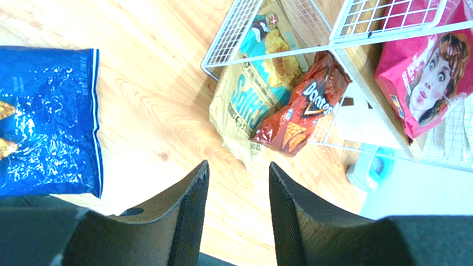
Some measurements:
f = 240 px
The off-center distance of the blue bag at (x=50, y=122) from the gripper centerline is 20.5 centimetres left.
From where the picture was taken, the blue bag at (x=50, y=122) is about 25.6 centimetres away.
